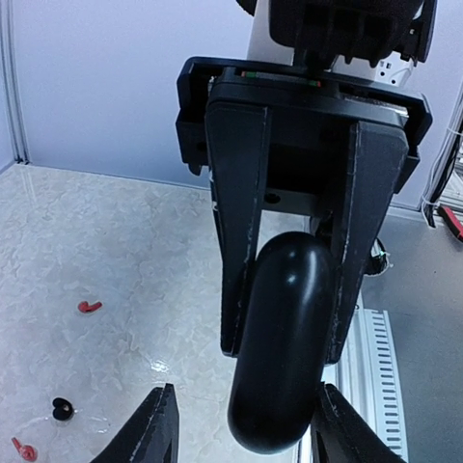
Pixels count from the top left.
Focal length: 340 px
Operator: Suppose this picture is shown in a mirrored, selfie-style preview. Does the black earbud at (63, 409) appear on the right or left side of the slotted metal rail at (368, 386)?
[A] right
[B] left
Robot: A
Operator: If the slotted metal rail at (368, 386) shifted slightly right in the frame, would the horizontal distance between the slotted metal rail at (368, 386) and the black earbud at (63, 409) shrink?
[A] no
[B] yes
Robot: A
